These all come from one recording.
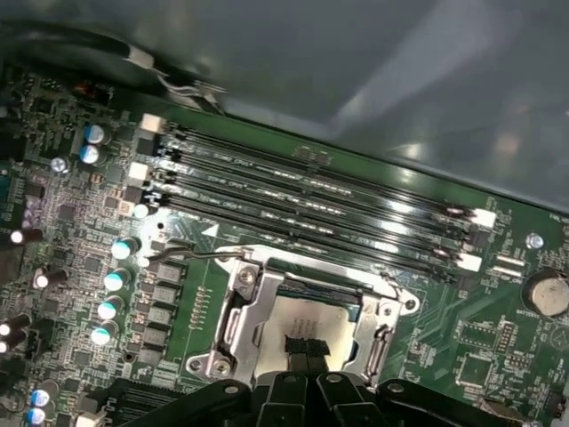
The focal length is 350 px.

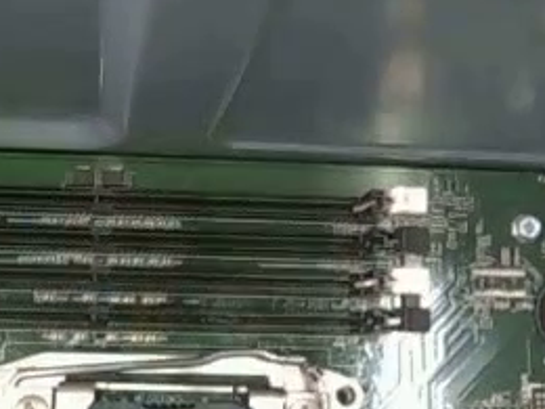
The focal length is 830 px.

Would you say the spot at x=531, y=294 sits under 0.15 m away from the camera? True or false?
false
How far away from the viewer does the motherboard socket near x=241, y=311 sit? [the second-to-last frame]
0.163 m
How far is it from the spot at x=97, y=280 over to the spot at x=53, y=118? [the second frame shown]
0.043 m
